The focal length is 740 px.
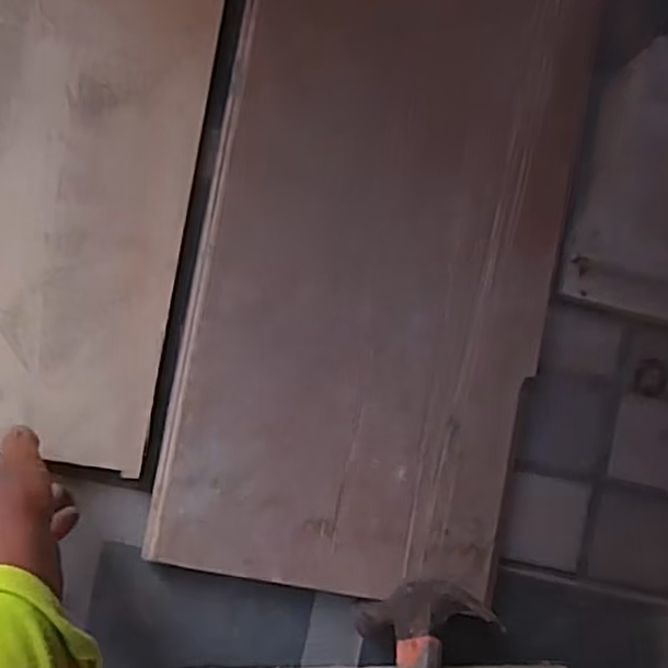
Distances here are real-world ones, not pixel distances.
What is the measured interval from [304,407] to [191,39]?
11.39 inches

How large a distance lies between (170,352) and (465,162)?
27.0 cm

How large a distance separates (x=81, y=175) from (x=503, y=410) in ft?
1.191

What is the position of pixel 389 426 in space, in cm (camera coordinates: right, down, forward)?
(4.2, 7.4, 57.1)

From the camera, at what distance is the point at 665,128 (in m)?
0.580

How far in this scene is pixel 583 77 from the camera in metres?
0.615

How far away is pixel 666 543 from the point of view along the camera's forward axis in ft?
1.951

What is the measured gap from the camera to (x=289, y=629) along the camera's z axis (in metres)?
0.536

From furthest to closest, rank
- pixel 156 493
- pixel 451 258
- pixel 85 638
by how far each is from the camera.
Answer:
pixel 451 258
pixel 156 493
pixel 85 638

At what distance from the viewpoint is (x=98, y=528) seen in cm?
53.1

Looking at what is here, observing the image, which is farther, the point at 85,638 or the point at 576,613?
the point at 576,613

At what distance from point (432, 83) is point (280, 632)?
0.431 metres

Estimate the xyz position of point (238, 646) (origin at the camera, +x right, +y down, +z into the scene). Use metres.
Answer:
(-0.072, 0.235, 0.522)

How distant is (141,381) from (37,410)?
7.8 cm

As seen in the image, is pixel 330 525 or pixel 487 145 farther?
pixel 487 145

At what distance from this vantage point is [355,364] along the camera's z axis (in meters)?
0.577

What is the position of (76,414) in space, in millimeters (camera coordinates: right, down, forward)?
(-191, 60, 534)

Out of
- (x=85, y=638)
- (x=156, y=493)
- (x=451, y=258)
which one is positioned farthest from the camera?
(x=451, y=258)

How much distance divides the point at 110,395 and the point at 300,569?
0.632ft

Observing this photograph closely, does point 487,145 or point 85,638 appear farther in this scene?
point 487,145

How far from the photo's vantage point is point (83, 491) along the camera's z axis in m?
0.533

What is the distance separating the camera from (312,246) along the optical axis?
57.9 cm

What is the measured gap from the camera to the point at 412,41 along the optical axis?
596 millimetres
